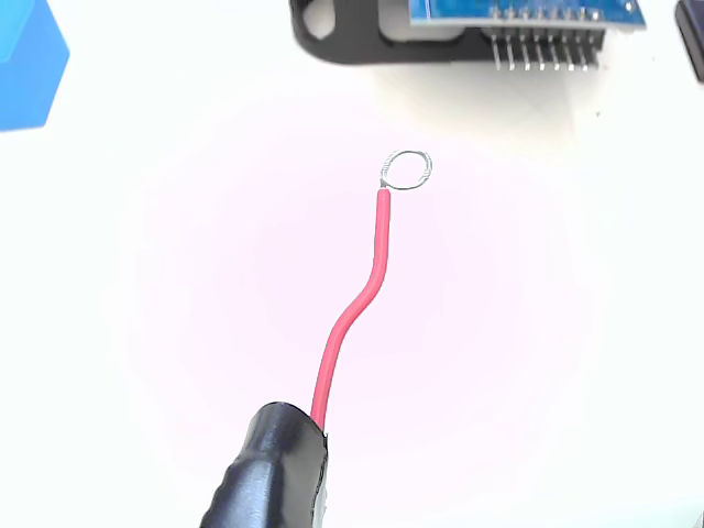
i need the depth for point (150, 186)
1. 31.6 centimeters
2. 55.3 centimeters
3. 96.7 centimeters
1
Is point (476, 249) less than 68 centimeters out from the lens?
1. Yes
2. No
1
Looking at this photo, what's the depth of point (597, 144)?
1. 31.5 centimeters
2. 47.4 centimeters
1
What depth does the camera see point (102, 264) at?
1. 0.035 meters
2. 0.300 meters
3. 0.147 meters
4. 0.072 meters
2
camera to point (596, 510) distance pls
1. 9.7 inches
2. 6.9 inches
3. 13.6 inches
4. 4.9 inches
1
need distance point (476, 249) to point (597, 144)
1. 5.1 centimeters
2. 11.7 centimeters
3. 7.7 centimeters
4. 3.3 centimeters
3
